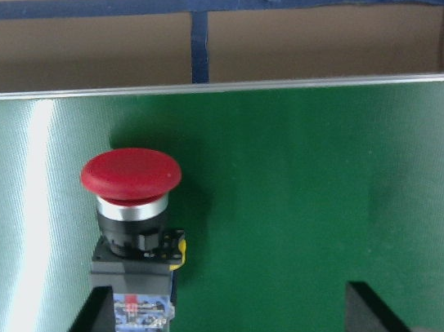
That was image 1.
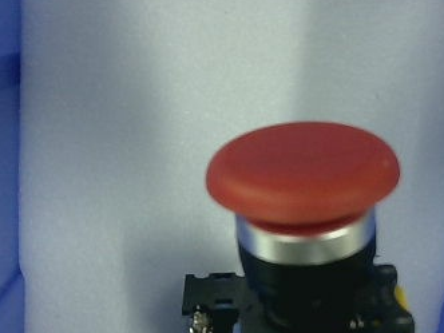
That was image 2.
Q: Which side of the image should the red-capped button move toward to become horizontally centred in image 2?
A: Left.
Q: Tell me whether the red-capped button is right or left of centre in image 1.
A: Left.
